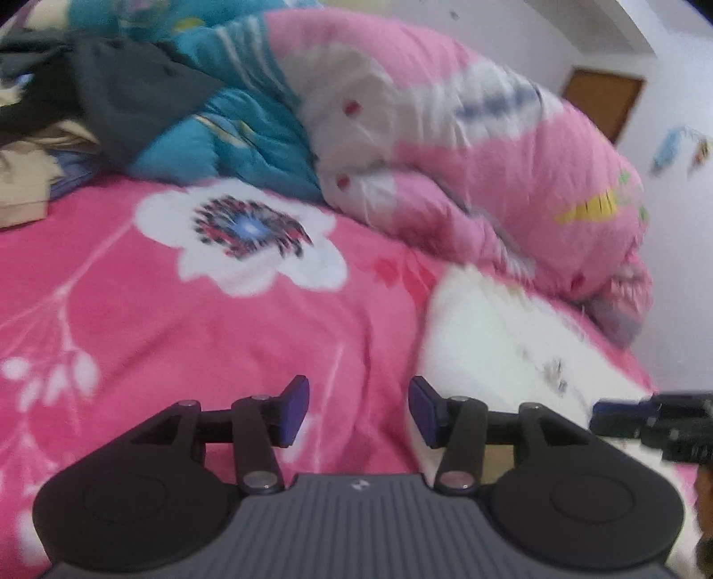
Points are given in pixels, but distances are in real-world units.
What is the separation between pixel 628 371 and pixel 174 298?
863mm

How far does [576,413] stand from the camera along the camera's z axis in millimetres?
283

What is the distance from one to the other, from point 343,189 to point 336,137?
7.1 centimetres

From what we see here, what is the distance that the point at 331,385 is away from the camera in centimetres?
19.6

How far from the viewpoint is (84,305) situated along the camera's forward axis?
0.461 feet

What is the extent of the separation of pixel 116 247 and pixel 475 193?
1.619ft

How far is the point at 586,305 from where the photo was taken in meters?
0.731

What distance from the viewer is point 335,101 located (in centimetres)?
35.5

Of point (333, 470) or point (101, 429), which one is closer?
point (101, 429)

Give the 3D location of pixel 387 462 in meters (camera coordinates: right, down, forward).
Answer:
(0.016, 0.086, 0.162)

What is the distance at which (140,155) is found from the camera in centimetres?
27.2

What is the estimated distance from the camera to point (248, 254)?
10.40 inches

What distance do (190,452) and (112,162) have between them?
1.098 feet

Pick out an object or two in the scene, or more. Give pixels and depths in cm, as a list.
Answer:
- blue quilt (232, 143): 36.2 cm
- brown door (602, 107): 154.9 cm
- dark garment (129, 94): 23.7 cm
- bundled pink quilt (490, 147): 45.5 cm
- pink flowered bedsheet (178, 321): 17.3 cm

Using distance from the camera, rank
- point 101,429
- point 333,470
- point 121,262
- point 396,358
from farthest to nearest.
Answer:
1. point 396,358
2. point 121,262
3. point 333,470
4. point 101,429

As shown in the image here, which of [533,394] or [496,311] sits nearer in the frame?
[533,394]

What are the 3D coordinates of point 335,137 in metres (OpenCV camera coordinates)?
(-0.028, -0.209, 0.382)

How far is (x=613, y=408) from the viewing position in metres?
0.172
